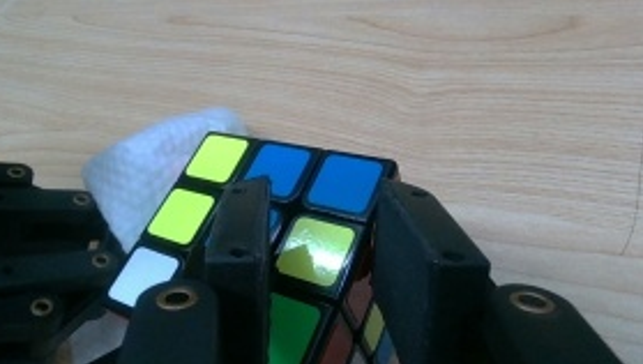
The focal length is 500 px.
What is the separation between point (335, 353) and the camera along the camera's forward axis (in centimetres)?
8.8

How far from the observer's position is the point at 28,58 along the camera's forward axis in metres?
0.32

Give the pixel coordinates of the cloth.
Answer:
(132, 171)

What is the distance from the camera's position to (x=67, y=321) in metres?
0.12

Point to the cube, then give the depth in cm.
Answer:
(305,254), 9.2 cm

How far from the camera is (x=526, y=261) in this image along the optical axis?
0.15 m

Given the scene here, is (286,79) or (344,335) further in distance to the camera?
(286,79)

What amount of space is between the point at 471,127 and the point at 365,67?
0.06m

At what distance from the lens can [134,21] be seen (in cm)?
30.9

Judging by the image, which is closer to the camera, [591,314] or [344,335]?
[344,335]

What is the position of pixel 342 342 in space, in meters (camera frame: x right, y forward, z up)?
(0.004, 0.090, -0.029)

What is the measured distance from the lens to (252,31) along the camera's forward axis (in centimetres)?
26.7

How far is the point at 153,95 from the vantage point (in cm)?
25.6

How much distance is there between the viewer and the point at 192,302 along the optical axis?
0.219 feet

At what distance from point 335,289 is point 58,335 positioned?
0.08 metres

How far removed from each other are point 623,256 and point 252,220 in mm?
118

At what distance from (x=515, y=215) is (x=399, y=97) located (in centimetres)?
6.9

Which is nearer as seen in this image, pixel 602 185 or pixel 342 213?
pixel 342 213

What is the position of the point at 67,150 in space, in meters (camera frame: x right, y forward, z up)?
(-0.130, 0.247, 0.016)
